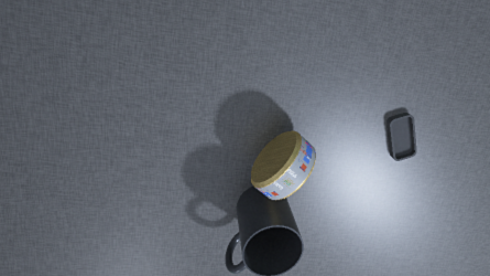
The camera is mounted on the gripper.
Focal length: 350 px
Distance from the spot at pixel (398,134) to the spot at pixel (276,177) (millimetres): 207
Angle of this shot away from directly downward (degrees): 24
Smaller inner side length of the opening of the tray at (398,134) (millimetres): 31
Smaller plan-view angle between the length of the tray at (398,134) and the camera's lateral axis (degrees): 75
